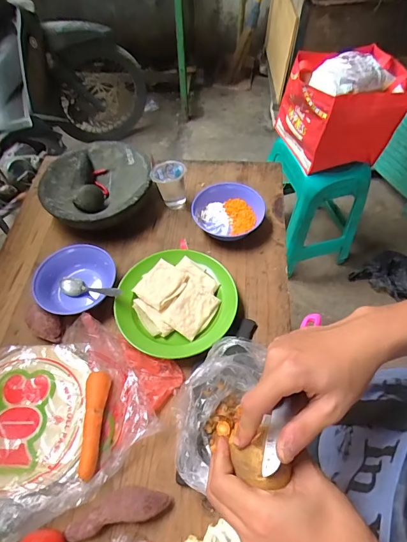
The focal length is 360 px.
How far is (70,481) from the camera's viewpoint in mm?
520

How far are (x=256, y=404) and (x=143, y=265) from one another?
1.547 ft

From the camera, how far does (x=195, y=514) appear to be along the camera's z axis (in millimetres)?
485

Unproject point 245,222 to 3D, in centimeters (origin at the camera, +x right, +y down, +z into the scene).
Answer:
(9.2, -10.6, 77.3)

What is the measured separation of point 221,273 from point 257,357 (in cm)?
21.7

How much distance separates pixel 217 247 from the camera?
76.6 centimetres

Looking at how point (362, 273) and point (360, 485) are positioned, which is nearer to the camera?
point (360, 485)

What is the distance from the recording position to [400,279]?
1.713 meters

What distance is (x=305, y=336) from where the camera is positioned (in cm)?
30.9

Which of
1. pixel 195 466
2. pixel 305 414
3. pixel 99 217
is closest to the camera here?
pixel 305 414

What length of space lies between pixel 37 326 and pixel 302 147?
3.804ft

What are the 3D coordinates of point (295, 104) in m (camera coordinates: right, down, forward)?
(0.344, -0.627, 1.335)

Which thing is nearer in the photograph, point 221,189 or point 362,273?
point 221,189

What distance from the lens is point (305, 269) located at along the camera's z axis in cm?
185.5

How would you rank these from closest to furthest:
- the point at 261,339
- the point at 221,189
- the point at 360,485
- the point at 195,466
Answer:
the point at 360,485 < the point at 195,466 < the point at 261,339 < the point at 221,189

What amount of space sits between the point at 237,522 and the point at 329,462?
21.4 centimetres

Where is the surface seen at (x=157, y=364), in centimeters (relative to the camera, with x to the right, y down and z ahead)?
(-7.8, 15.8, 60.1)

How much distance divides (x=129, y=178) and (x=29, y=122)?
1.648 metres

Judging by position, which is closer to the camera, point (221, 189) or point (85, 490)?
point (85, 490)

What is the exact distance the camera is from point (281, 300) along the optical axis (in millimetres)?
684

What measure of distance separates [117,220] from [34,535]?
1.814 ft

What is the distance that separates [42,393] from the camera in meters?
0.594

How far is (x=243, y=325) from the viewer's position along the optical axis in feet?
2.082
